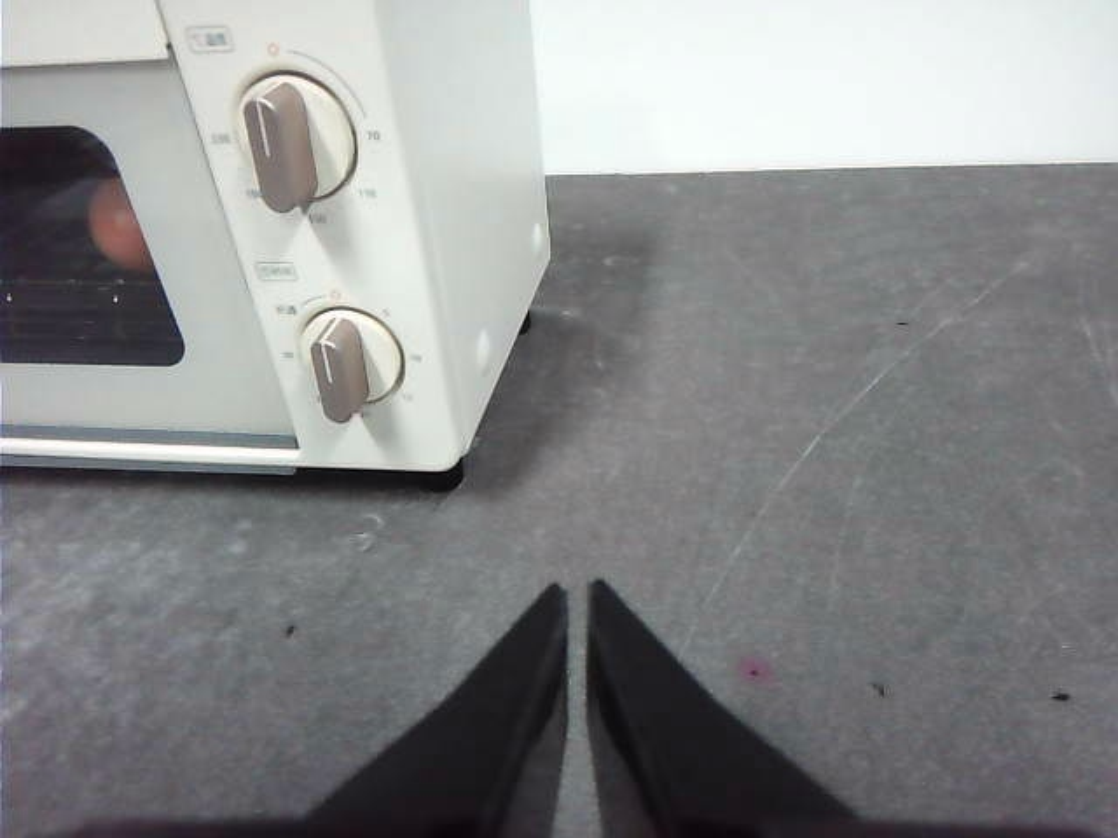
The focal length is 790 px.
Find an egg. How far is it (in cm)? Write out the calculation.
Pixel: (116, 226)
Opposite edges: (98, 187), (128, 267)
Apparent span = sqrt((128 - 98)^2 + (267 - 187)^2) = 85 px
Physical span ≈ 2.7 cm
Depth = focal length * physical span / apparent span = 790 * 2.7 / 85 = 25.1 cm
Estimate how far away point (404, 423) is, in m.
0.286
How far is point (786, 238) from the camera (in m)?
0.538
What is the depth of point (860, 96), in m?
0.616
